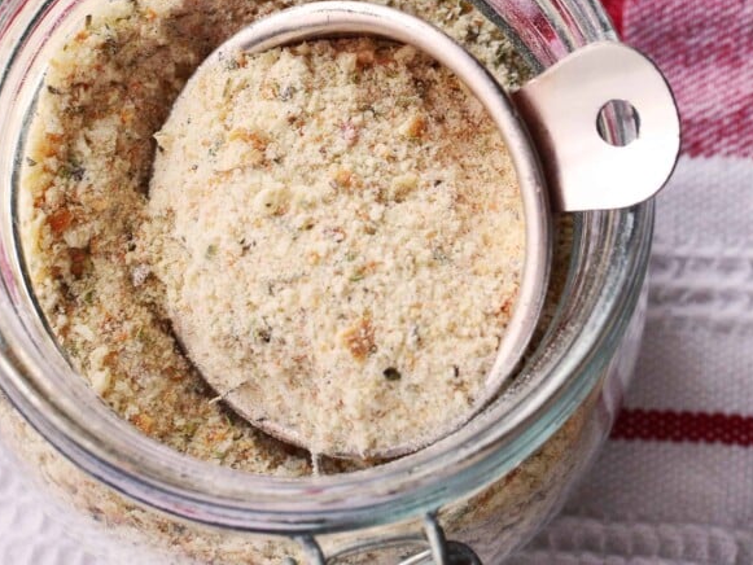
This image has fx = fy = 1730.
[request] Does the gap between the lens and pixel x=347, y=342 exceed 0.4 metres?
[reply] No
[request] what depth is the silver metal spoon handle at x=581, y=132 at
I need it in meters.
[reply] Around 0.260 metres
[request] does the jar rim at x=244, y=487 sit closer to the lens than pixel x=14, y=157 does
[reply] Yes
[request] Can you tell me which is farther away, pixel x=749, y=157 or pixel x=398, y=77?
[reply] Pixel x=749, y=157
